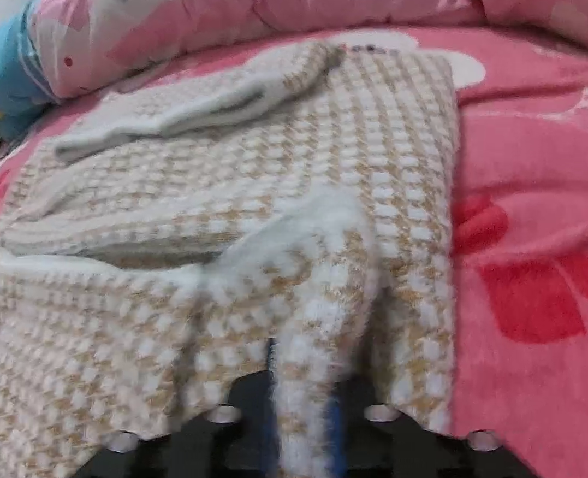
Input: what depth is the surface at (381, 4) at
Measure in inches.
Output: It's 11.1 in away.
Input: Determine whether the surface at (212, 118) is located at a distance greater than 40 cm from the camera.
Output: No
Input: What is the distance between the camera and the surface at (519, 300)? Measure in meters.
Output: 0.101 m or so.
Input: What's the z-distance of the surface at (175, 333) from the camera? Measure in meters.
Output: The depth is 0.114 m.
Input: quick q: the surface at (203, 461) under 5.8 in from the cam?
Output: Yes
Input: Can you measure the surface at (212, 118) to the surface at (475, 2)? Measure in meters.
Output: 0.307 m or so.
